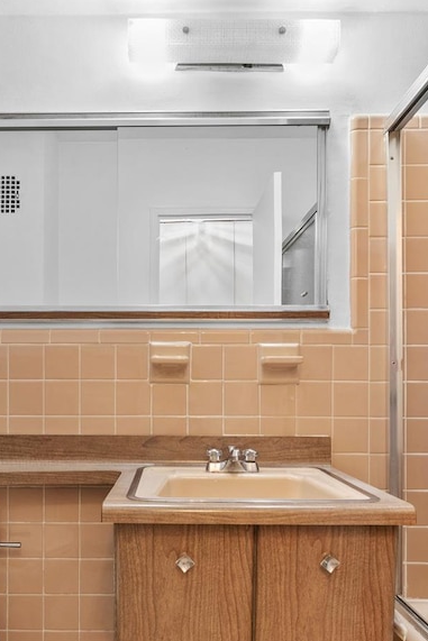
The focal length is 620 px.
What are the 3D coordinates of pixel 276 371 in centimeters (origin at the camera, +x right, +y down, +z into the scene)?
(19, 16, 190)

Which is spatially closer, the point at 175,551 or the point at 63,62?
the point at 175,551

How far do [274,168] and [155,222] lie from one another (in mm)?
401

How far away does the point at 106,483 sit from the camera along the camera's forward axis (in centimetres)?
165

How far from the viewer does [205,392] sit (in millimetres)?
1887

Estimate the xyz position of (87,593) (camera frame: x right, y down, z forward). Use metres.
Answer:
(-0.38, 0.83, 1.79)

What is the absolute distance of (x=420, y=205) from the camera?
1.89 meters

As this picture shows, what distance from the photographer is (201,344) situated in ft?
6.23

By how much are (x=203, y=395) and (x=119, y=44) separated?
1123 millimetres

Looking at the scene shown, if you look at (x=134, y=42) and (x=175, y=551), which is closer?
(x=175, y=551)

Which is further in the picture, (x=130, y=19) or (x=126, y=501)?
(x=130, y=19)

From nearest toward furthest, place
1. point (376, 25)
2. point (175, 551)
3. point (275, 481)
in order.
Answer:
1. point (175, 551)
2. point (275, 481)
3. point (376, 25)

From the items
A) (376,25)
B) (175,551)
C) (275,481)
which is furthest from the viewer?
(376,25)

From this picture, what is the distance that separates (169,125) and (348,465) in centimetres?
118

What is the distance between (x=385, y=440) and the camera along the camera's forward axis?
191cm

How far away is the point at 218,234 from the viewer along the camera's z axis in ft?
6.25

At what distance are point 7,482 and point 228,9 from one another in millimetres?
1575

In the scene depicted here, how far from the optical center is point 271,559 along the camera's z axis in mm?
1262

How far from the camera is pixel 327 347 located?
1.92 m

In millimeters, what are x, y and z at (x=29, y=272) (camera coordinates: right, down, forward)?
(-569, -148, 1885)

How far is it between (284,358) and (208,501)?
69cm

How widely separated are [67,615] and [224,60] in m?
1.74

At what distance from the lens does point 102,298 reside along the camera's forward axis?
1.88 m
